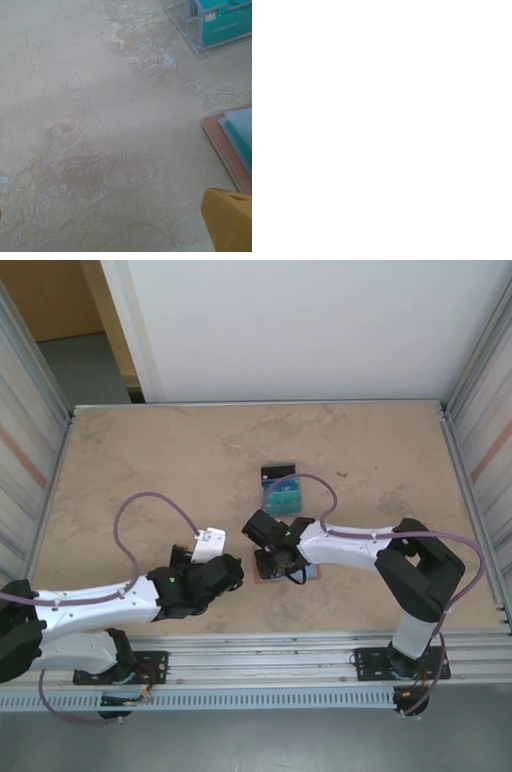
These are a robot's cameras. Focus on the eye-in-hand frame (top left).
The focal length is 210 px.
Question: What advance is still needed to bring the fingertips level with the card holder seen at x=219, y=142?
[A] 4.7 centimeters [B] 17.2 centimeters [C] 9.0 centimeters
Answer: C

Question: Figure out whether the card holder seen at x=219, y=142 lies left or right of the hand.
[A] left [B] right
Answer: B

